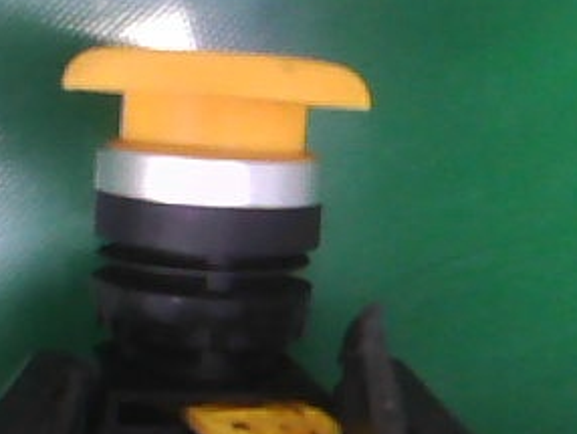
The spot at [438, 217] lies at roughly 0.160 m from the camera.
The spot at [293, 420] appears at a camera distance of 0.113 m.
Looking through the camera, the spot at [541, 354] is about 0.167 m away.
The spot at [289, 321] sits 0.118 m from the camera.
The spot at [388, 49] appears at a camera distance of 0.152 m.
The spot at [172, 217] has a depth from the camera of 0.112 m.
The depth of the spot at [350, 239] is 0.157 m.
